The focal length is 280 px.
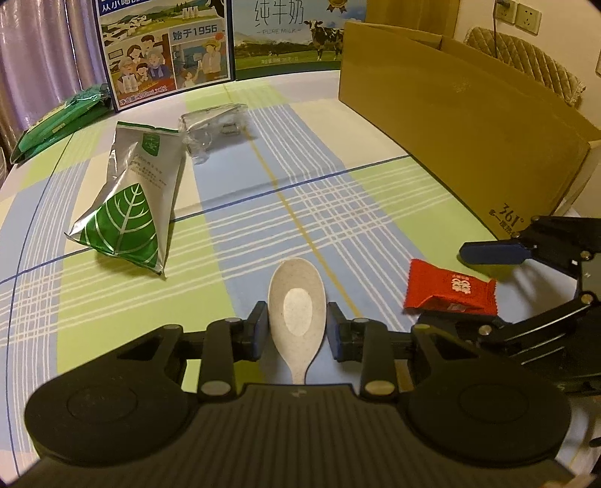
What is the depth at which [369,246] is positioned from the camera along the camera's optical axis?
211mm

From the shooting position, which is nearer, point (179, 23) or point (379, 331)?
point (379, 331)

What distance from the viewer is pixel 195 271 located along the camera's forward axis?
19.1 centimetres

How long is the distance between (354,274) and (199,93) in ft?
1.301

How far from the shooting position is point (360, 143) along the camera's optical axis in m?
0.306

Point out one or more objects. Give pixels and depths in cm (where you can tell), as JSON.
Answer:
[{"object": "large open cardboard box", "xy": [470, 131], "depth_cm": 20.6}, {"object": "clear plastic bag", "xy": [214, 128]}, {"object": "speckled cream spoon", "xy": [297, 300], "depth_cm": 15.8}, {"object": "green leaf", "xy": [132, 203], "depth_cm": 18.3}, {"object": "checked tablecloth", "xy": [263, 210], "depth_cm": 23.2}]

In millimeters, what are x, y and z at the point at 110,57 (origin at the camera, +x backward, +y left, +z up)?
(-295, 300, 290)

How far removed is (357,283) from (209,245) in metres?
0.113

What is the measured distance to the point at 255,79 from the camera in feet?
1.452

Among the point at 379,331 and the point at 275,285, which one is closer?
the point at 379,331

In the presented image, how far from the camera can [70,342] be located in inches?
5.61

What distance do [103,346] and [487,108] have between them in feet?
1.125

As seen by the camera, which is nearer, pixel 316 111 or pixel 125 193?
pixel 125 193

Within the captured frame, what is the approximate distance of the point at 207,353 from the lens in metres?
0.076

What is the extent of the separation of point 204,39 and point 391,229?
419mm

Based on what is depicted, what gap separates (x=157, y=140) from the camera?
239mm

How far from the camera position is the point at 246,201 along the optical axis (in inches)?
9.37

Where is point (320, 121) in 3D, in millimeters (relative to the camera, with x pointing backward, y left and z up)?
(-336, -25, 152)
